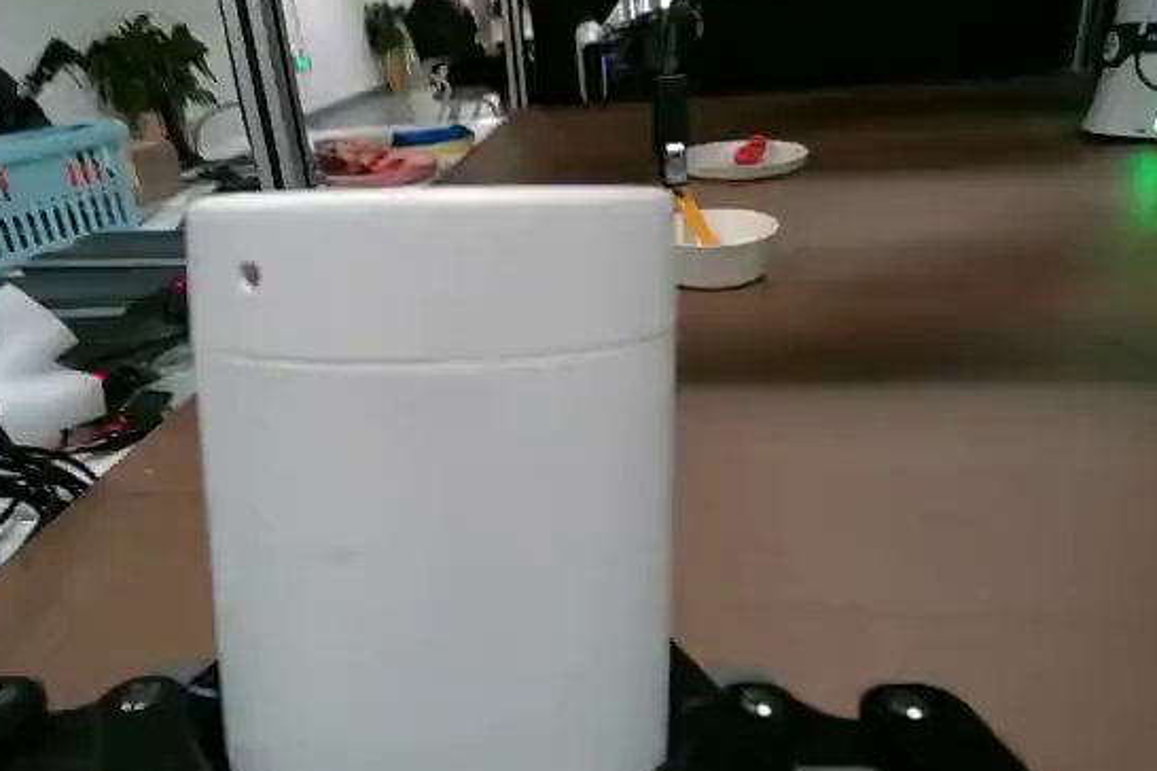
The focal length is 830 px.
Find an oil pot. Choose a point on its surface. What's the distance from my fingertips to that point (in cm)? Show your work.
Where the fingertips would meet: pixel (477, 606), depth ≈ 15.6 cm
Oil pot: pixel (435, 498), depth ≈ 8.3 cm
Forward = object depth − fingertip depth = 8.3 − 15.6 = -7.3 cm
Right of the fingertips ≈ 0.0 cm
Down from the fingertips ≈ -3.5 cm
Distance = √(forward² + right² + down²) = √((-7.3)² + 0.0² + (-3.5)²) = 8.1 cm
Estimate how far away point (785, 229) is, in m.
0.888
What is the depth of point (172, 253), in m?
0.846
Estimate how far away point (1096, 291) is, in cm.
65.8
